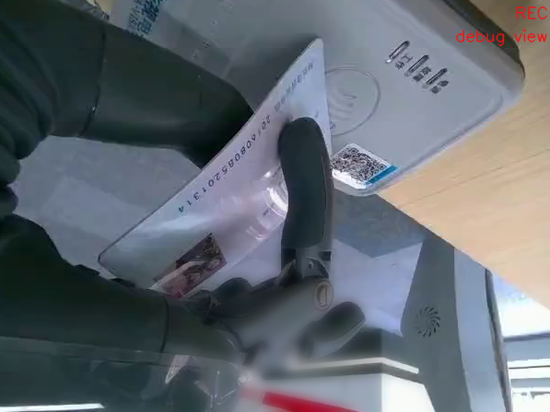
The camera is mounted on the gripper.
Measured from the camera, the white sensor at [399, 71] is 4.6 in away.
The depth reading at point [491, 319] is 49.4 in.
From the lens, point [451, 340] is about 43.2 in away.
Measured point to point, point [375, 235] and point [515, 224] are 63.0 in apart.
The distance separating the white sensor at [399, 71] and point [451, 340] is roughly 45.8 in.
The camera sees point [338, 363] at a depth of 136.7 in.
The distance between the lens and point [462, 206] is 8.7 in.
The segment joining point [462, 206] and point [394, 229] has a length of 61.4 in.
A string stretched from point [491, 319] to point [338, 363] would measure 96.4 in.
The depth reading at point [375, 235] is 70.6 in.
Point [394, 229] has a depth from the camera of 67.7 in.
